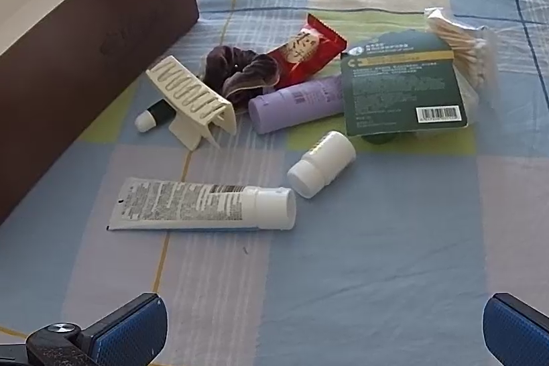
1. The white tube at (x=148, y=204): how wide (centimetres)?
3.2
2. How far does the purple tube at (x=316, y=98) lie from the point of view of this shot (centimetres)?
39.3
